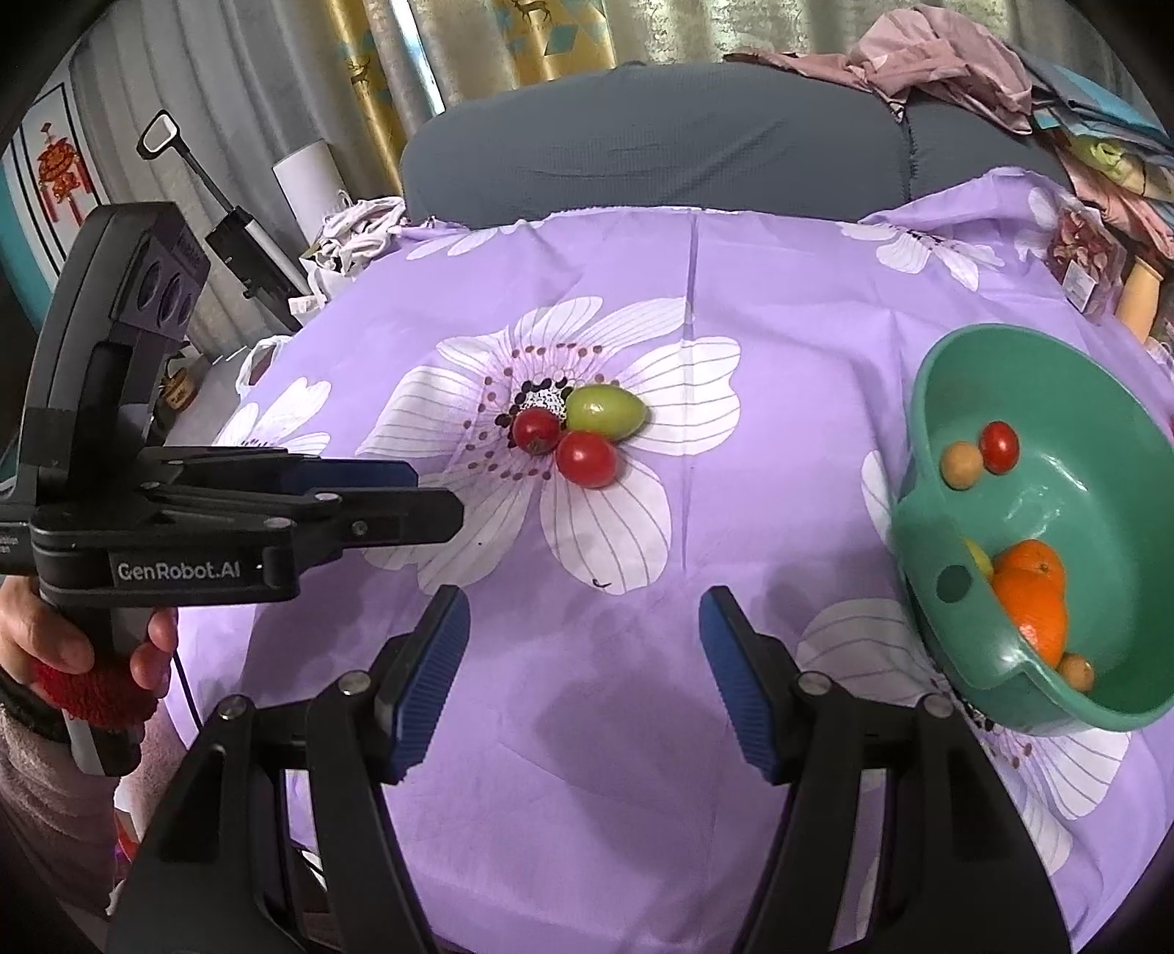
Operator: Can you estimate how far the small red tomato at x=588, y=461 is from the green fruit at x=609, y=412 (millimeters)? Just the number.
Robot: 33
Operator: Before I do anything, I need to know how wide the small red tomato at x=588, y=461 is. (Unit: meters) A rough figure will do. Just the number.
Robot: 0.03
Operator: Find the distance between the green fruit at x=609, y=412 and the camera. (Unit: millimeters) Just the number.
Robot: 237
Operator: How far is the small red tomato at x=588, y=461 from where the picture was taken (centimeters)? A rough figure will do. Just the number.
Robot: 22
